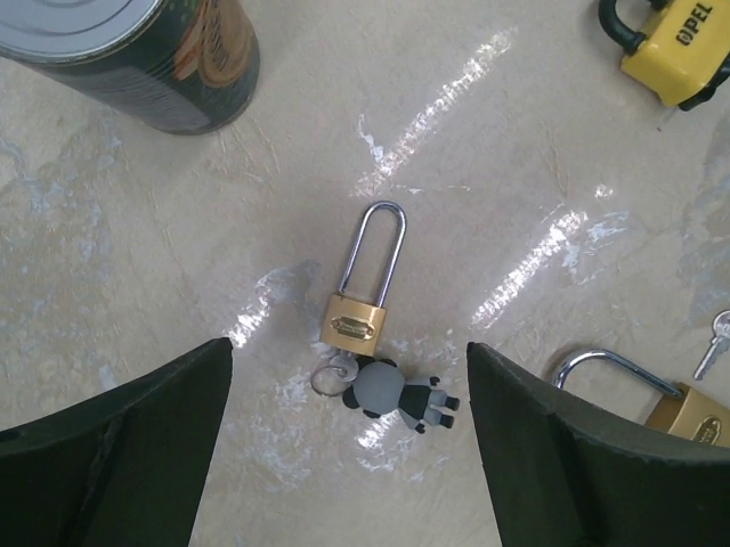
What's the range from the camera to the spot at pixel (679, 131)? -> about 23.7 centimetres
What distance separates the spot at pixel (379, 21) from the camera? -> about 22.1 centimetres
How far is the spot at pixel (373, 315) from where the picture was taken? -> about 22.8 centimetres
